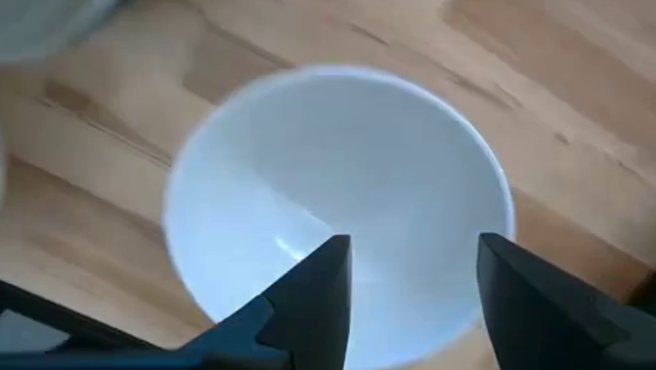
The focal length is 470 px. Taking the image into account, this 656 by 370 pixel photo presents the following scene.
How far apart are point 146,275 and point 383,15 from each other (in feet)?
0.719

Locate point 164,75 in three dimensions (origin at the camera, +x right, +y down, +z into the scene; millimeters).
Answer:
(-85, -58, 254)

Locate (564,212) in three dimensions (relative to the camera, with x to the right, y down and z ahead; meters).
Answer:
(0.141, 0.016, 0.265)

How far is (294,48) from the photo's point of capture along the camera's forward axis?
0.241 meters

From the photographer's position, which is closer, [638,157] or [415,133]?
[415,133]

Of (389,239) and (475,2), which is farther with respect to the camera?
(389,239)

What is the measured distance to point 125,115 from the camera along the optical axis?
267 millimetres

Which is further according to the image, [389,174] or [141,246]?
[141,246]

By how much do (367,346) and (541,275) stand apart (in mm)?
200

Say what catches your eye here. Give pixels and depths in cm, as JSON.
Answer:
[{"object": "white bowl", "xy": [337, 202], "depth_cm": 25.8}]

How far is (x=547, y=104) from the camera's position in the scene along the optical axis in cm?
23.9

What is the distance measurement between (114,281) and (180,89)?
0.142 metres

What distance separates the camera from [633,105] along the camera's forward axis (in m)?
0.234

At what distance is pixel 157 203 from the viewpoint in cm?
28.9

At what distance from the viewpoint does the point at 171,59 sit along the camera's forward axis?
251mm

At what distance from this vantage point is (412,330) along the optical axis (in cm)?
25.6

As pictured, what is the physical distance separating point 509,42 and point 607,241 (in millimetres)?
140

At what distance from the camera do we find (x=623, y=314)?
0.064 metres
